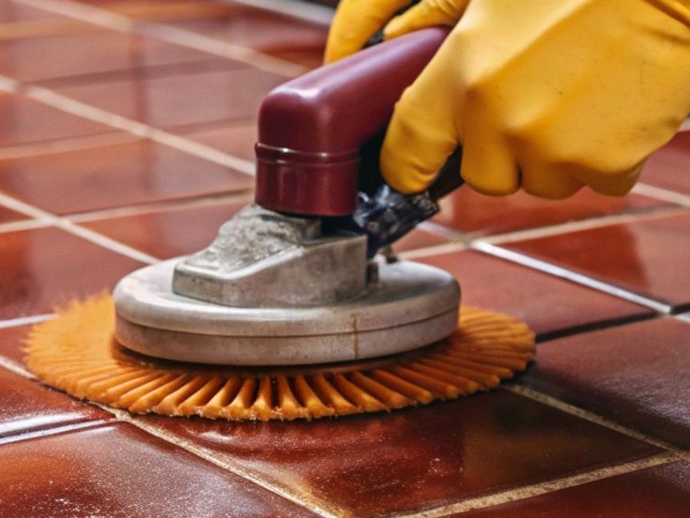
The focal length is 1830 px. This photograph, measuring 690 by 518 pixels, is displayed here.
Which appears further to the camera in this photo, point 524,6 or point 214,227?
point 214,227

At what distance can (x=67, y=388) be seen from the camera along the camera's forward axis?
1.56m

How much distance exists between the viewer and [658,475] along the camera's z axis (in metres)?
1.38

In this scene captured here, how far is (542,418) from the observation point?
4.94ft

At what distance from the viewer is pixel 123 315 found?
1.57m

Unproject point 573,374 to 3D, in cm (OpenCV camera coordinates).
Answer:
(20, 10, 162)

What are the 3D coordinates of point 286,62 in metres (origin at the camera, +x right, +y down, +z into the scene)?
(-0.10, -0.34, 3.13)

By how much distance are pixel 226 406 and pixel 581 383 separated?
1.04 feet

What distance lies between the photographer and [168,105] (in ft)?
9.10

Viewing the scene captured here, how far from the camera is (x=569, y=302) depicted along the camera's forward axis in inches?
72.5

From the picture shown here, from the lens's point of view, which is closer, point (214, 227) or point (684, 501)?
point (684, 501)

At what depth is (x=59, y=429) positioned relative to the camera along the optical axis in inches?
58.4

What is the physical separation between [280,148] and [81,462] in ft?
0.99

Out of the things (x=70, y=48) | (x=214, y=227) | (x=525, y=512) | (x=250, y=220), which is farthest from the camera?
(x=70, y=48)

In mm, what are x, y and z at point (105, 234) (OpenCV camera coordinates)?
(-276, -28, 2095)

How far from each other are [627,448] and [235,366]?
1.11ft

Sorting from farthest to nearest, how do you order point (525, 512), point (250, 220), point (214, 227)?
point (214, 227) > point (250, 220) > point (525, 512)

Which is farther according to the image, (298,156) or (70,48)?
(70,48)

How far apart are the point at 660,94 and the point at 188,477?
1.56 feet

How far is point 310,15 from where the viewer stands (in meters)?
3.57

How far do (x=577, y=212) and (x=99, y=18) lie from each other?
60.8 inches

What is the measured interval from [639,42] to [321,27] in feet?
6.78

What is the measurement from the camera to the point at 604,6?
4.63 ft
